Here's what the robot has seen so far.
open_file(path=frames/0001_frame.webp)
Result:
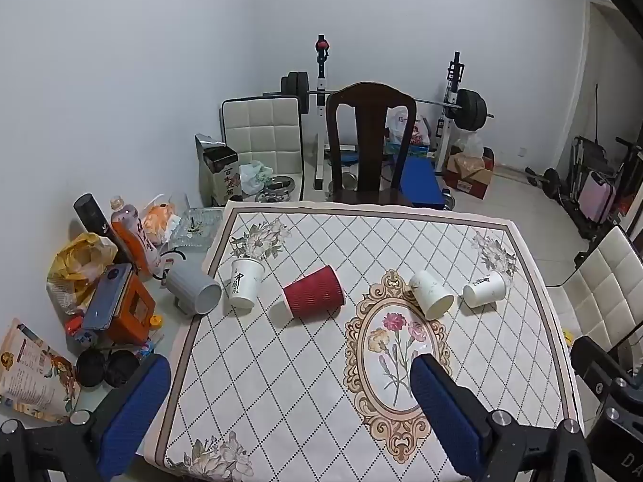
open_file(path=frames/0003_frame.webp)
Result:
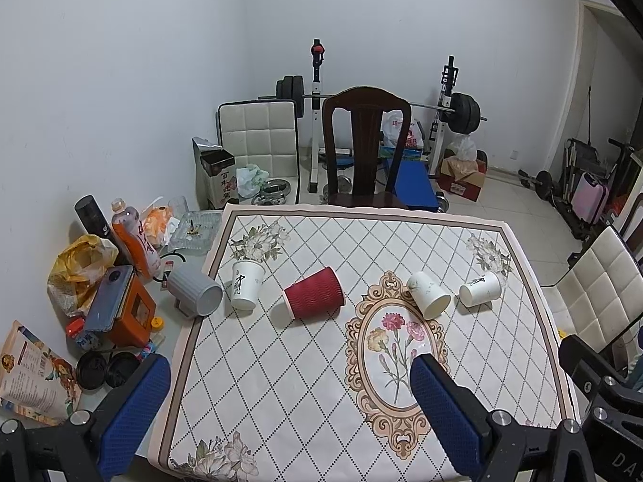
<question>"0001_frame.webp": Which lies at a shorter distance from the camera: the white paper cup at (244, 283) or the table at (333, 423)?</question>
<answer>Closer: the table</answer>
